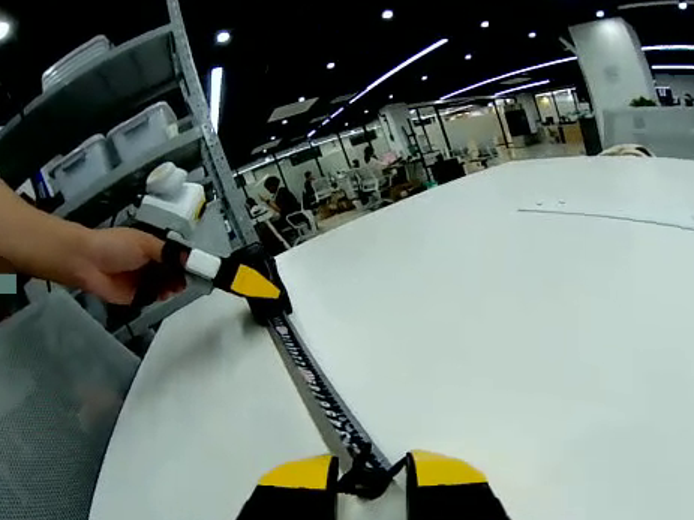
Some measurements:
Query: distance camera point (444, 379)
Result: 160 millimetres
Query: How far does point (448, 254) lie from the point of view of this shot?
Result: 337 millimetres
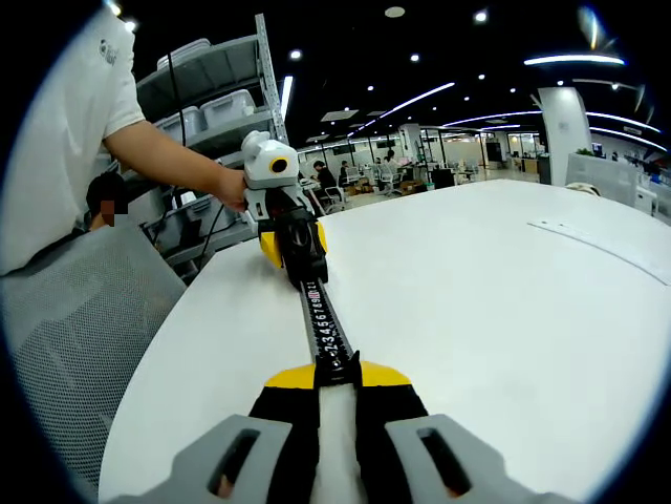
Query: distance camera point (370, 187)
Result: 5364 millimetres
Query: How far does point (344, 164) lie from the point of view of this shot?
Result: 5325 millimetres
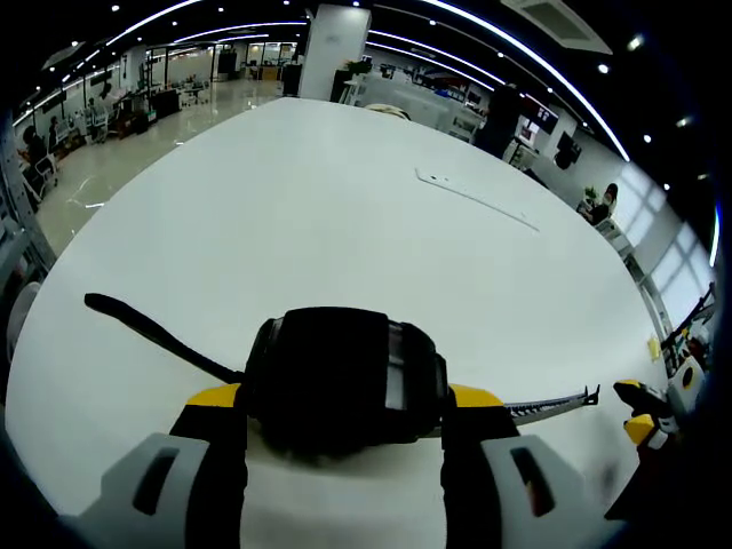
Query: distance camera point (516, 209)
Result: 428 millimetres
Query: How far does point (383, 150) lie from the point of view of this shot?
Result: 428 millimetres
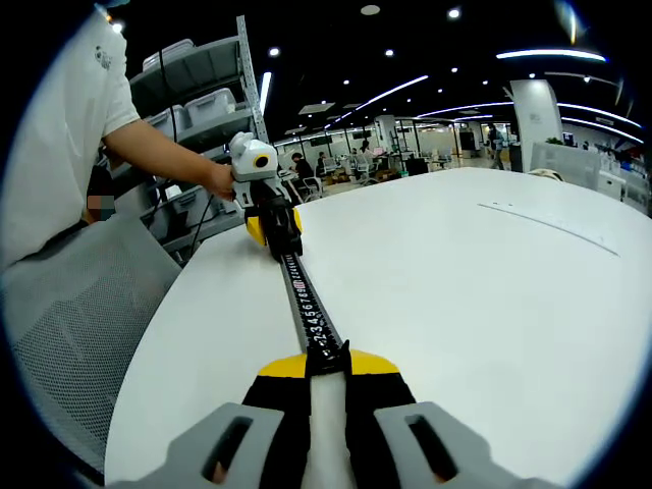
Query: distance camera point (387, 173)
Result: 4397 millimetres
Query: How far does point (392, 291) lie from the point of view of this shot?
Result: 181 millimetres
